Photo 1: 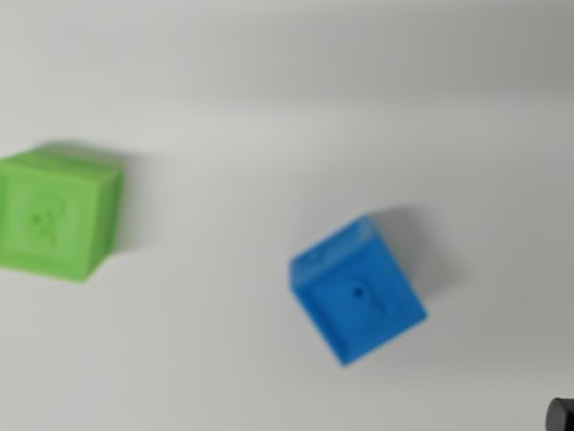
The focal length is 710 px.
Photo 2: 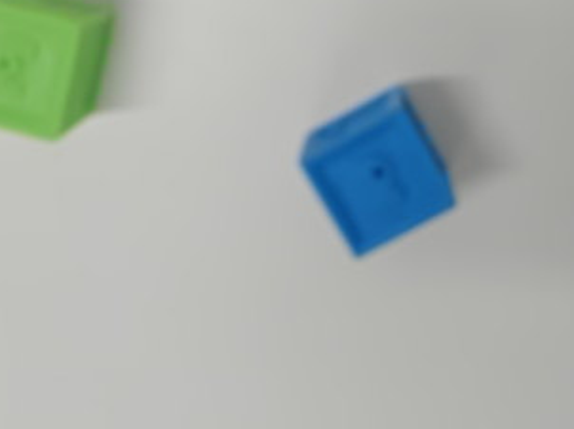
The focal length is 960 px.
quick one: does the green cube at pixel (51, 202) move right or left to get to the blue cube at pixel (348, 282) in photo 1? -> Right
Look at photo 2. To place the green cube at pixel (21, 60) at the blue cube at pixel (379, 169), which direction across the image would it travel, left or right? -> Right
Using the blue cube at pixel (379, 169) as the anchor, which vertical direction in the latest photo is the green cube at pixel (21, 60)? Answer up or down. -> Up
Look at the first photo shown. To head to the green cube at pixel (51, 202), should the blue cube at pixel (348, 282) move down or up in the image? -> Up
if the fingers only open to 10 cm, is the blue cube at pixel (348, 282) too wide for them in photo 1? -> Nope
